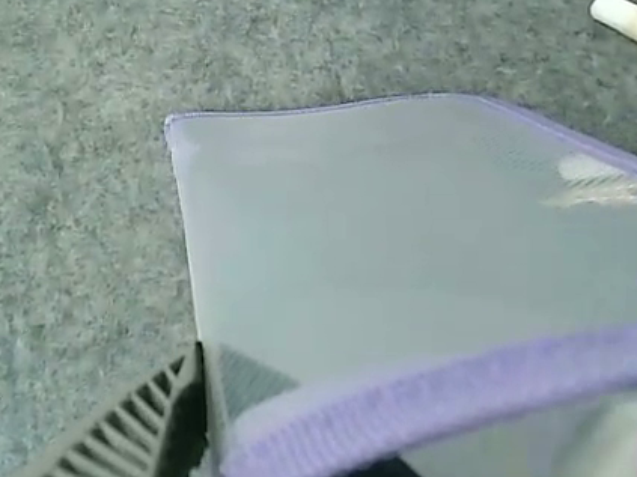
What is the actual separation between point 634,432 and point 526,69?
23.0 centimetres

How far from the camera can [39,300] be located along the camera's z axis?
0.266m

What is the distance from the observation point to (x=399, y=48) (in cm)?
29.5

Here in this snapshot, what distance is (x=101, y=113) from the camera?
0.932 feet

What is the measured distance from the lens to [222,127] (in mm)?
270

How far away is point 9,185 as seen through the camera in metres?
0.275

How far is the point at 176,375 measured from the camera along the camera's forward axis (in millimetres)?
125

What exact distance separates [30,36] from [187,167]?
112mm

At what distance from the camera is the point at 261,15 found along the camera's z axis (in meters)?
0.296

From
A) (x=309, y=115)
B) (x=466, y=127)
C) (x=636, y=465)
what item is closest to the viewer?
(x=636, y=465)

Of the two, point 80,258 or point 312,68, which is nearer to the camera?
point 80,258

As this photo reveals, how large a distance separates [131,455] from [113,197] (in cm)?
19.5

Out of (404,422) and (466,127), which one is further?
(466,127)

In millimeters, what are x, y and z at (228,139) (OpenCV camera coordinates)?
(-34, -38, 256)

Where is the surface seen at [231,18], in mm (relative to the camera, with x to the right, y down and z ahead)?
(-38, -96, 296)

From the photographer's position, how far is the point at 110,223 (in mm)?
274

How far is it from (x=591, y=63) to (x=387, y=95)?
0.279 ft
